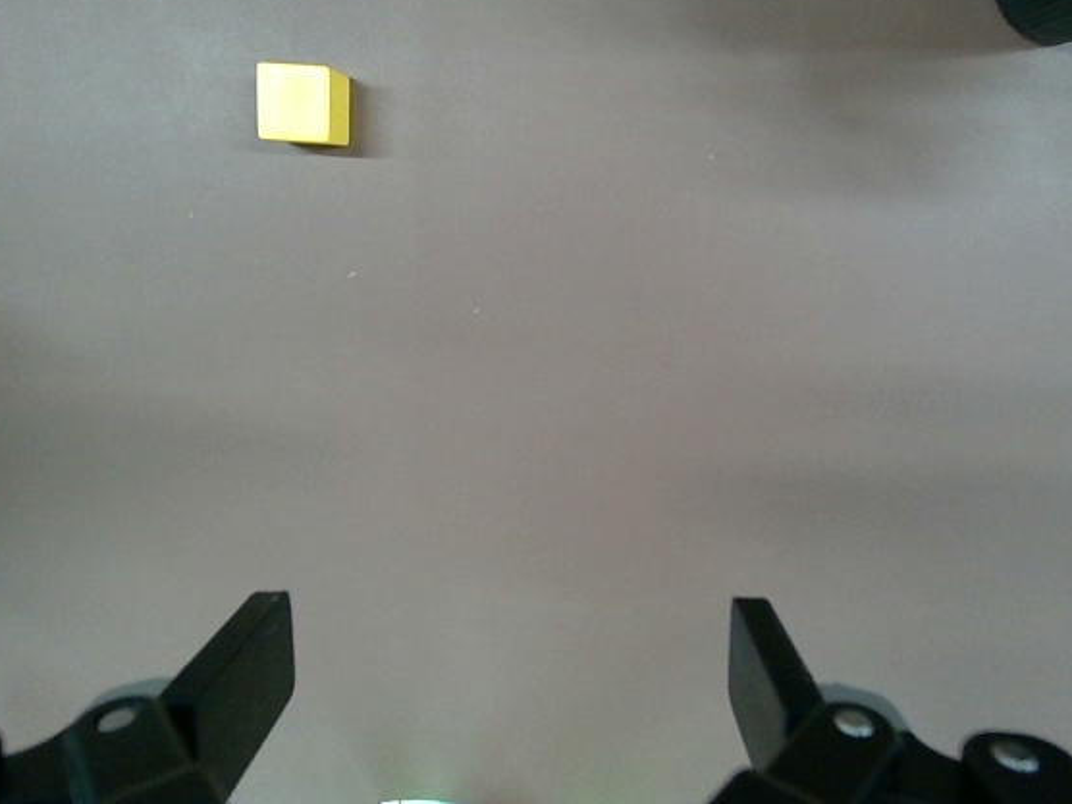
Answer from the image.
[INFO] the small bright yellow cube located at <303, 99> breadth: 2.4 in
